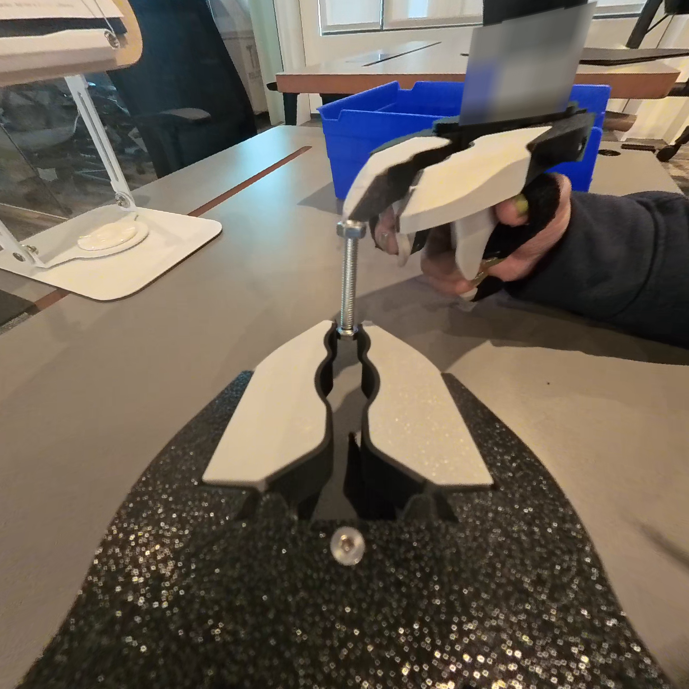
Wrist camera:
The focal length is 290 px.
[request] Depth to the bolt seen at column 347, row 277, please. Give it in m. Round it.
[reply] The bolt seen at column 347, row 277 appears at a camera distance of 0.12 m.
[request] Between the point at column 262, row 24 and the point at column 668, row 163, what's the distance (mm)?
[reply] In the real scene, the point at column 262, row 24 and the point at column 668, row 163 are separated by 4054 mm, point to point.
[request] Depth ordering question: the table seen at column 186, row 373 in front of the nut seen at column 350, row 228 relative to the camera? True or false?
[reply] false
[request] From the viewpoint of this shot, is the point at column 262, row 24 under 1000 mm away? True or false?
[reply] false
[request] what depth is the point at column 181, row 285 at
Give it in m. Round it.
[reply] Measured from the camera, the point at column 181, row 285 is 0.29 m away.
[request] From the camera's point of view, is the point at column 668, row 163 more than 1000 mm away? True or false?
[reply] true
